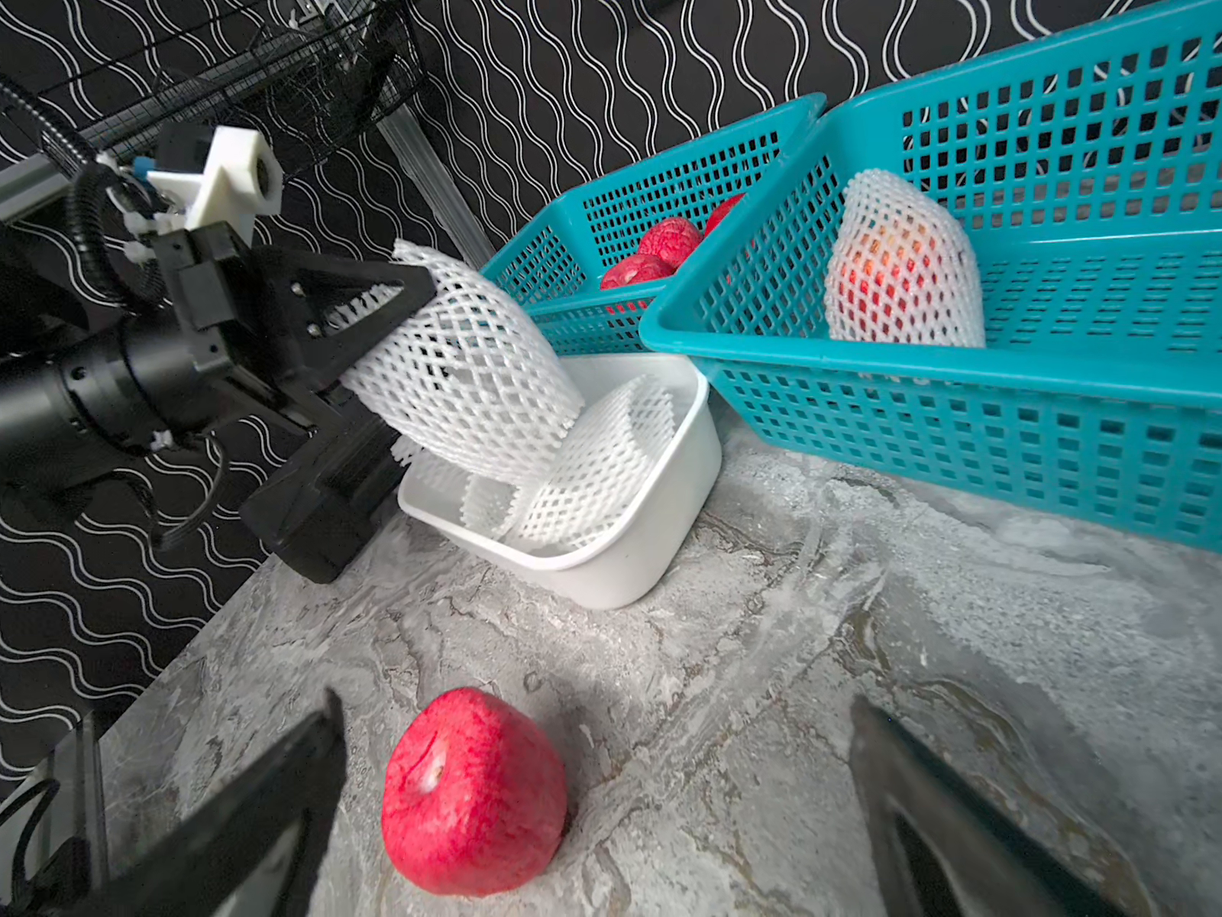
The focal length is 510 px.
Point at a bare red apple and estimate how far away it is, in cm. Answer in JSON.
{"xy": [474, 793], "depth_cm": 19.7}
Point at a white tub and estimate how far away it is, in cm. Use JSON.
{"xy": [643, 555], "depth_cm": 27.6}
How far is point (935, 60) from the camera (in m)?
0.40
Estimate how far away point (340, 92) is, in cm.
59.8
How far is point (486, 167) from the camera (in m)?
0.73
